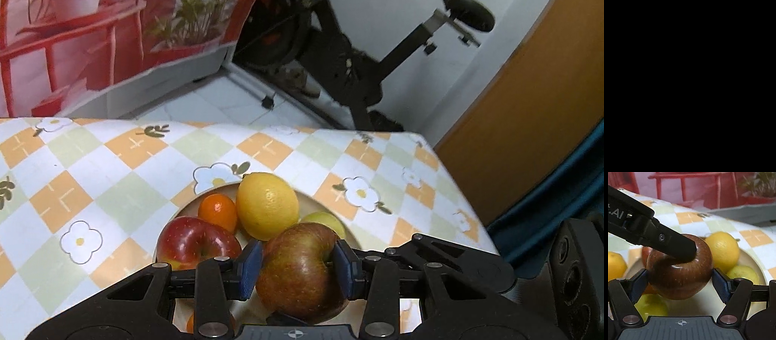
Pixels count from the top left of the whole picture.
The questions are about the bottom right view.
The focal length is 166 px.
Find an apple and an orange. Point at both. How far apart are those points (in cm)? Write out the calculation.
Apple: pixel (681, 277), depth ≈ 11.8 cm
Orange: pixel (608, 268), depth ≈ 21.0 cm
Difference in the image plane ≈ 10.2 cm
Depth difference = 21.0 - 11.8 = 9.2 cm
Straight-line distance = √(difference in the image plane² + depth difference²) = √(10.2² + 9.2²) = 13.7 cm
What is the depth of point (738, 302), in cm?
6.9
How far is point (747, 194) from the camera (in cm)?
89.7
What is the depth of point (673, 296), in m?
0.124
